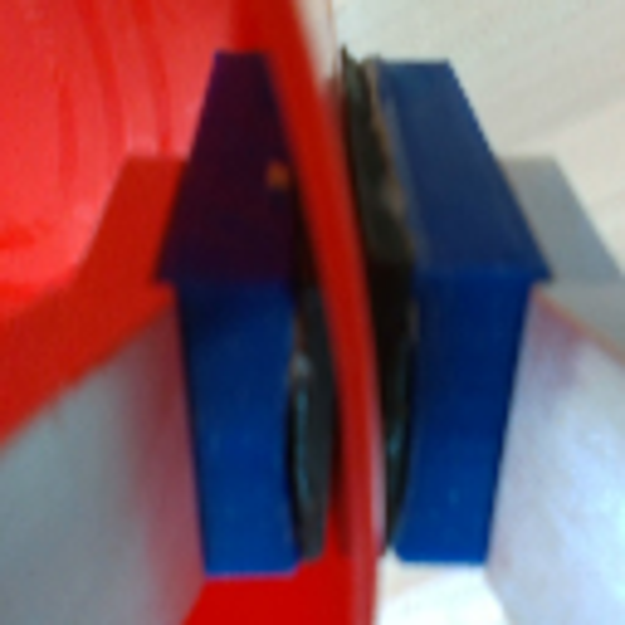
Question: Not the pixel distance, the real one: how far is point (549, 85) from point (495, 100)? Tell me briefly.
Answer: Taking depth into account, point (549, 85) and point (495, 100) are 1.9 cm apart.

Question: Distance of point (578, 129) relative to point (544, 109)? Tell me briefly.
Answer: The distance from point (544, 109) to point (578, 129) is 1.6 cm.

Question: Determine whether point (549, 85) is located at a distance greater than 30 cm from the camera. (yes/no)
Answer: no

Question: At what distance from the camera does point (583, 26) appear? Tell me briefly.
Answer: Point (583, 26) appears at a camera distance of 20.8 cm.

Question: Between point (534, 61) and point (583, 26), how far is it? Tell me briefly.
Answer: The actual distance between point (583, 26) and point (534, 61) is close to 1.7 cm.

